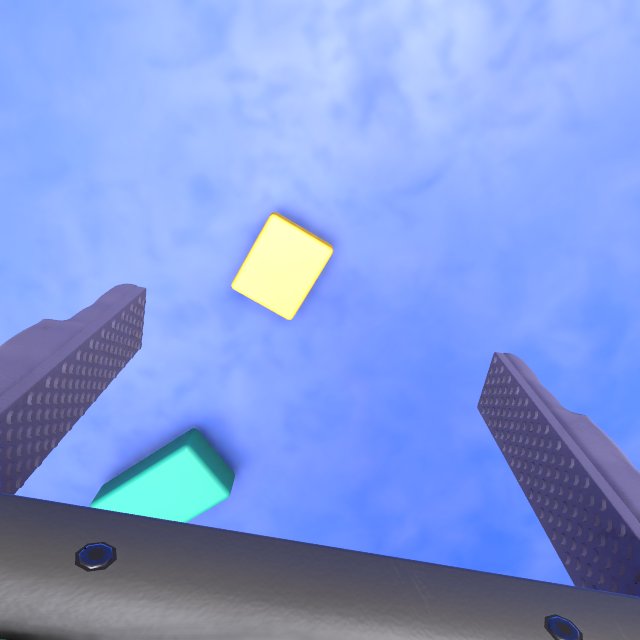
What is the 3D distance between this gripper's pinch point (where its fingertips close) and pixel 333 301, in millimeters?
161

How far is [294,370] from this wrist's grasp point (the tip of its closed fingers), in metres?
0.178

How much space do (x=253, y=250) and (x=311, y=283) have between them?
41mm

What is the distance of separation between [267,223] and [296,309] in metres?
0.057

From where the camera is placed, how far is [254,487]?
41.4 centimetres

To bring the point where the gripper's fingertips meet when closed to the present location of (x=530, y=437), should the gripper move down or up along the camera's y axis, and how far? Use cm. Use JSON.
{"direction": "down", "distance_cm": 2.4}

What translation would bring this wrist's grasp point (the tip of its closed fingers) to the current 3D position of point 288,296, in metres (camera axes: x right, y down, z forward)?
(-0.019, -0.026, 0.144)

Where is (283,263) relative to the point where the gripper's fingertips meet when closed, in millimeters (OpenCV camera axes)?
(-22, -46, 137)

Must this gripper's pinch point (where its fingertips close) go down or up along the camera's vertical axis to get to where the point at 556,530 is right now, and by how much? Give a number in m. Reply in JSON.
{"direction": "down", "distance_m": 0.043}

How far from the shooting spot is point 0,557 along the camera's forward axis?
64 millimetres

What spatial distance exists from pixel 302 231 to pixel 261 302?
52 millimetres

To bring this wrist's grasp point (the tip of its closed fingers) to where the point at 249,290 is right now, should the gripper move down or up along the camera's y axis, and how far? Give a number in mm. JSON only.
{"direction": "up", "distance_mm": 30}

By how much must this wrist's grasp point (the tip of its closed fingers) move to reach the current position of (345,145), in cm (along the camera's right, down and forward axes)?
(1.6, -11.6, 12.8)

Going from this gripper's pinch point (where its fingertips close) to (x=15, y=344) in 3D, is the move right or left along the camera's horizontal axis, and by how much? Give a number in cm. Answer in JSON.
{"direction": "left", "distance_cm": 7.4}

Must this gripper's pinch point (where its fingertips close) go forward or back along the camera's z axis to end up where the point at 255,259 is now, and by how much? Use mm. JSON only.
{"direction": "forward", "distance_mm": 137}

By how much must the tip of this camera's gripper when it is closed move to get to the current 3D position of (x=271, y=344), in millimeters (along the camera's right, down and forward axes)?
(-32, 6, 170)

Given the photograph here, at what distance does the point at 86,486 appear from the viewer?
415 mm

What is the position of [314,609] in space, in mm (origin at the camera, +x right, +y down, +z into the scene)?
(-1, 34, 66)

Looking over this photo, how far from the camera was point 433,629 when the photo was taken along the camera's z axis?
0.066 meters

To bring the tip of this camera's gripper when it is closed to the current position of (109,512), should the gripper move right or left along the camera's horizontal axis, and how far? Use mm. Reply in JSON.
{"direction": "left", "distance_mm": 27}
